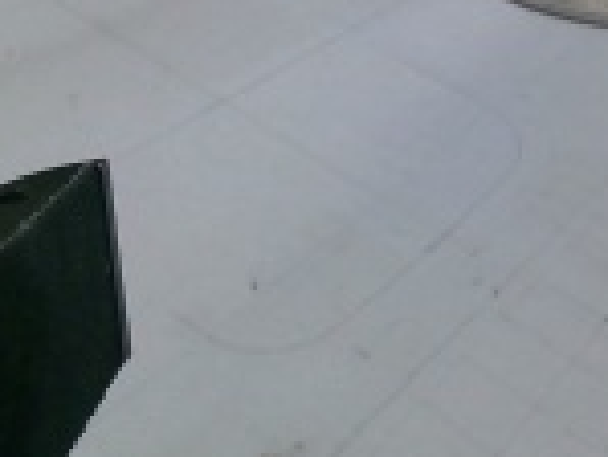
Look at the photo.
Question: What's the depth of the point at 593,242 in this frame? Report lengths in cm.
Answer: 27.6 centimeters

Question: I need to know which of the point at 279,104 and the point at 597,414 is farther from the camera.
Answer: The point at 279,104

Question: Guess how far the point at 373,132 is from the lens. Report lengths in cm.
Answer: 31.3 centimeters

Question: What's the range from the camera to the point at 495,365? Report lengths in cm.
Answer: 24.1 centimeters

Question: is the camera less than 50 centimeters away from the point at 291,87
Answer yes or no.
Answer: Yes

